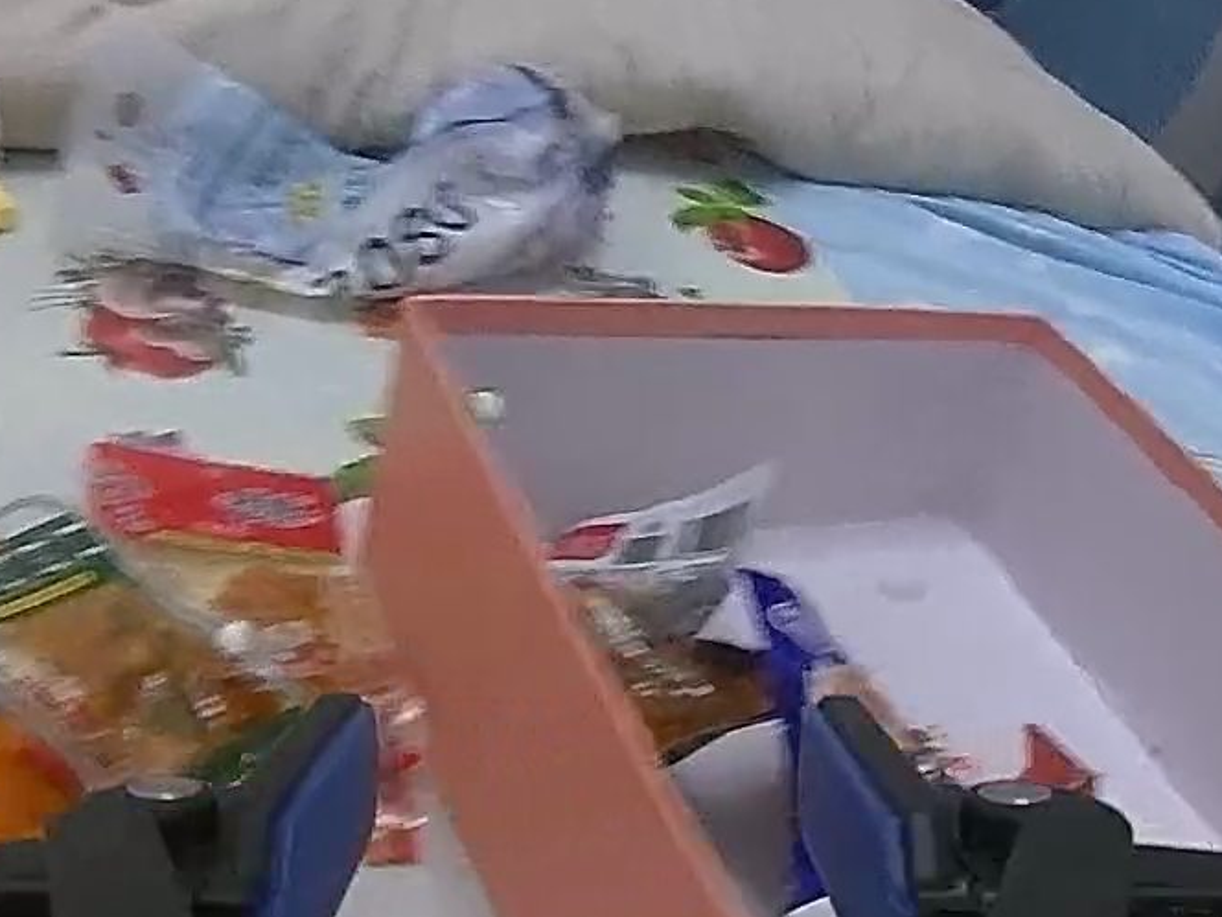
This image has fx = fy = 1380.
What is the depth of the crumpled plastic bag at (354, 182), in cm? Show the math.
True span: about 28.8 cm
Opposite edges: (66, 175), (609, 189)
Span in pixels = sqrt((609 - 66)^2 + (189 - 175)^2) = 543 px
Depth = focal length * true span / span in pixels = 1380 * 28.8 / 543 = 73.2 cm
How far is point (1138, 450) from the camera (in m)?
0.56
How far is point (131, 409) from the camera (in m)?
0.57
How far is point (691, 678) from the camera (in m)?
0.44
